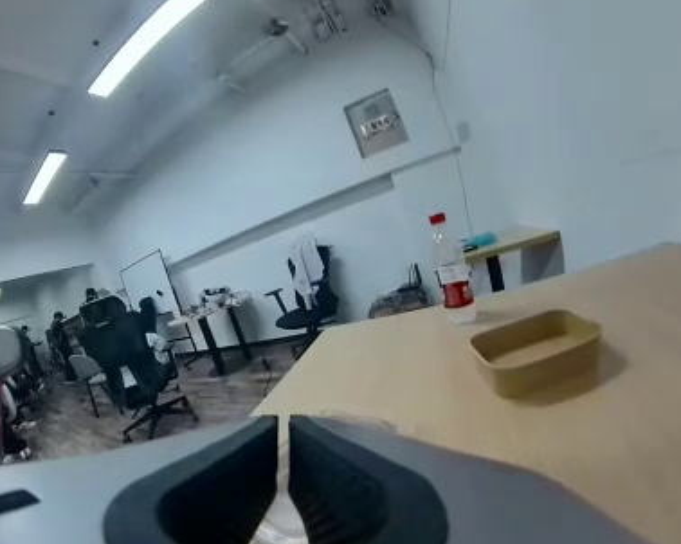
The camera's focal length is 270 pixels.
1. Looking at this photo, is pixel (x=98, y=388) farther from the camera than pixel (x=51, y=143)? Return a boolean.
true
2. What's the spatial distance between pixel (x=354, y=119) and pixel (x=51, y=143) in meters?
3.62
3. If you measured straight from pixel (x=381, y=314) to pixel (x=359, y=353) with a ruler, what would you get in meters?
2.04
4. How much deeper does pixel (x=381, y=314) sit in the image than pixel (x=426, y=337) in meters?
2.02
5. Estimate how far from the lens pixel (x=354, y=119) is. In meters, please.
2.48
